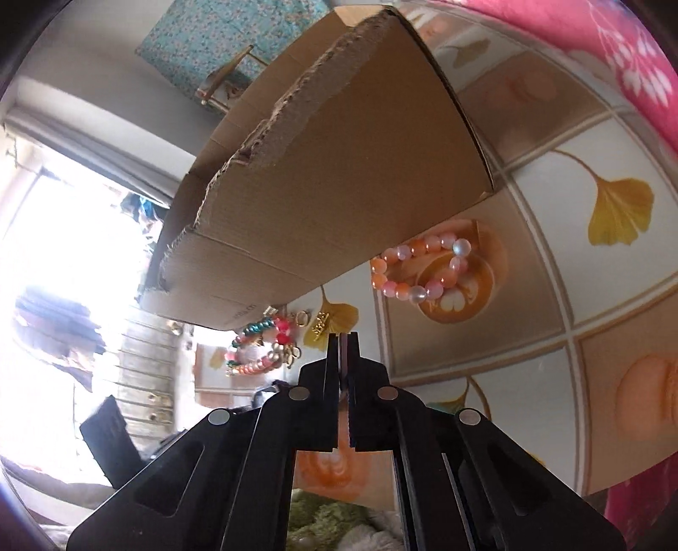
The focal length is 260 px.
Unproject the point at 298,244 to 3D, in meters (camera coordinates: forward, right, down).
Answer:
(0.149, -0.028, -0.022)

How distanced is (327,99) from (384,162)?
0.040 meters

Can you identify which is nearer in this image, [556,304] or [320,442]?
[320,442]

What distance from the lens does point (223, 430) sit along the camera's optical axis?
61 millimetres

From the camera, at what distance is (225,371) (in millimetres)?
262

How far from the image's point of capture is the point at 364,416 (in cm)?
7.4

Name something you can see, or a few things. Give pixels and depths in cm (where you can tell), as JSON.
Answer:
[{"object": "orange-pink bead bracelet", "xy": [420, 271]}, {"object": "cardboard box", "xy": [339, 178], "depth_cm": 11.4}, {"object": "multicoloured bead bracelet", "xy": [254, 365]}]

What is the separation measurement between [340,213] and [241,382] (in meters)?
0.197

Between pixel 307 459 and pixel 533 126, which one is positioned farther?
pixel 307 459

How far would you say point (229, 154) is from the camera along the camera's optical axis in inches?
11.72

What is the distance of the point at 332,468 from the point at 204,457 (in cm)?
11.9

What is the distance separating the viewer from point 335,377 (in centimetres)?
9.0

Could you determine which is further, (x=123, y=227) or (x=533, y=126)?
(x=123, y=227)

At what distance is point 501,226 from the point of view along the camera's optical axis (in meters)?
0.119

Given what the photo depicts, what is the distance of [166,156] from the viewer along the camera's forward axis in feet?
3.898

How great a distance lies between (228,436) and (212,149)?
1.152 feet

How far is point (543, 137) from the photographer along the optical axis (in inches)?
4.24

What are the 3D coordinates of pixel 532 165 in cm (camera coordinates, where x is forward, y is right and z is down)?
(11.0, 10.5, -6.6)
